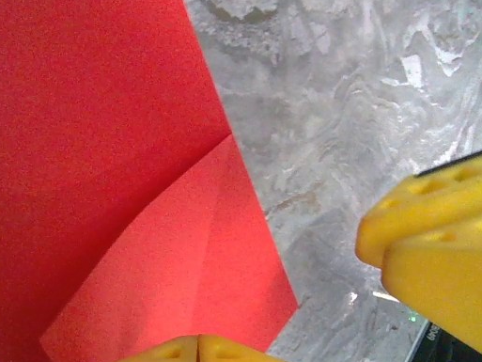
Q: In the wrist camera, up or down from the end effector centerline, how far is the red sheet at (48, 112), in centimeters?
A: up by 5.6
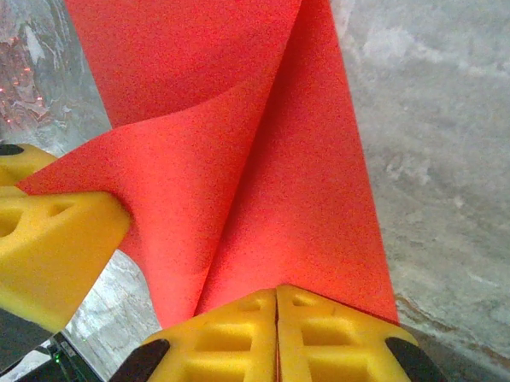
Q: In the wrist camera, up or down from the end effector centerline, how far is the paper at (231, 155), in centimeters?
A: up by 4.3
